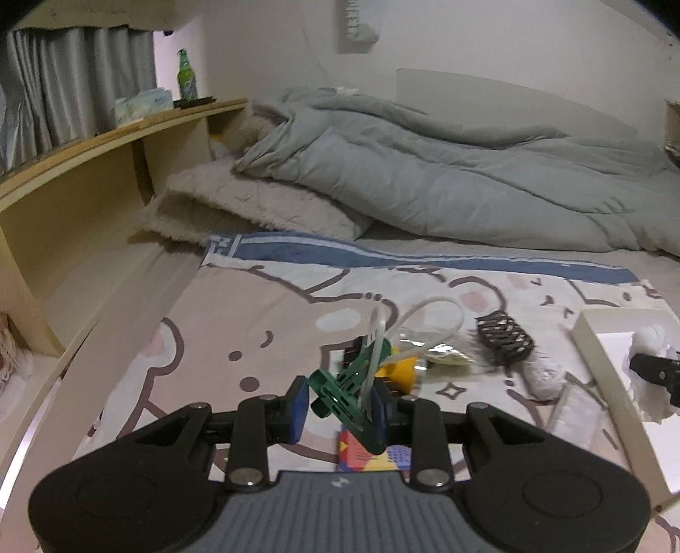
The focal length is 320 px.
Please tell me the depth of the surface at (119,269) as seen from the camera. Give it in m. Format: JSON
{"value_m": 0.550}
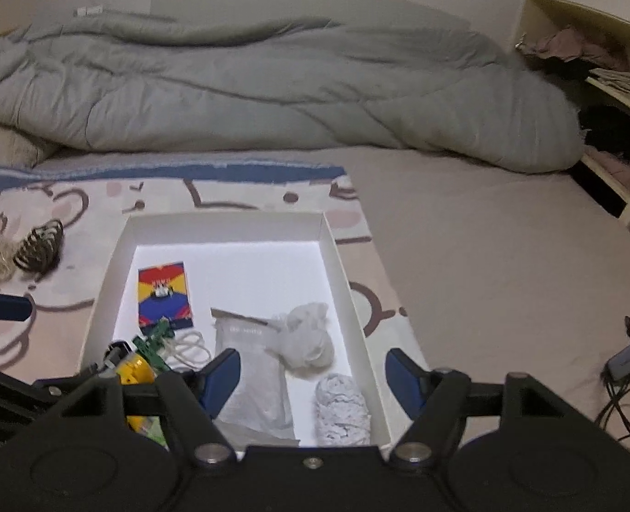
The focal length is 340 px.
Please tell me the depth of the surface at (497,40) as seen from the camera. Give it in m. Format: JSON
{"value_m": 1.068}
